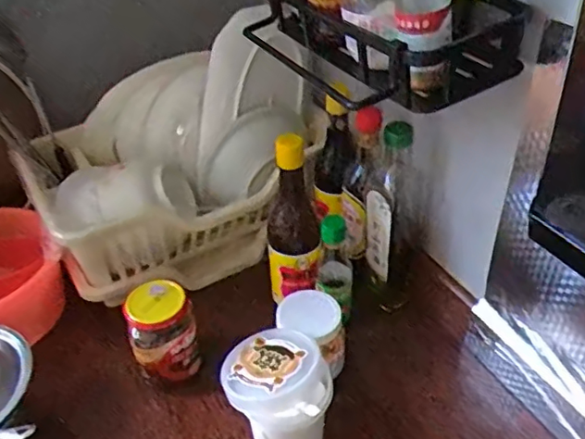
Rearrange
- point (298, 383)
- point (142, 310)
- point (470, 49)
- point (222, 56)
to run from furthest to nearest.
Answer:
point (222, 56) → point (142, 310) → point (298, 383) → point (470, 49)

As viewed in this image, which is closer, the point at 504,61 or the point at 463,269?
the point at 504,61

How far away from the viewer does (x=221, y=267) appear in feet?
2.760

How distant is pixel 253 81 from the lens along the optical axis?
0.760 m

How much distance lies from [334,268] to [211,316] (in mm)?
244

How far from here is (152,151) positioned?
2.370 feet

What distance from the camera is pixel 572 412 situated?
603 millimetres

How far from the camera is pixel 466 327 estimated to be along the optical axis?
0.707m

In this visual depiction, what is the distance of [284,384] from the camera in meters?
0.555

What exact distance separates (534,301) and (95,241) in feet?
1.670

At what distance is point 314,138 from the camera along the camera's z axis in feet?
2.792

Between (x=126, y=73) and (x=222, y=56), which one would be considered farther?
(x=126, y=73)

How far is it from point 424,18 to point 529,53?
114 millimetres

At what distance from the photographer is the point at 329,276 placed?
2.328 feet

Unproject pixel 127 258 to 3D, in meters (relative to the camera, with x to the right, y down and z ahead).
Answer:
(-0.216, 0.051, 0.755)

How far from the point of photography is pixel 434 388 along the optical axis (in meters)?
0.705

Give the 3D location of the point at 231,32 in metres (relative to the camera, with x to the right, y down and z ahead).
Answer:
(-0.077, -0.236, 0.730)

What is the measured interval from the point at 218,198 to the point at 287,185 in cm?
17.5

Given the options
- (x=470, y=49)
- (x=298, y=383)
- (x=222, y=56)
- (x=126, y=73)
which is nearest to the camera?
(x=470, y=49)

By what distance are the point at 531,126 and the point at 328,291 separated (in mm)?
306

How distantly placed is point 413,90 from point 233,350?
32.7cm

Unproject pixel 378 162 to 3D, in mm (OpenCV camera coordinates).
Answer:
(106, -70, 711)

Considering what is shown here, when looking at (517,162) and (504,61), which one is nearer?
(504,61)
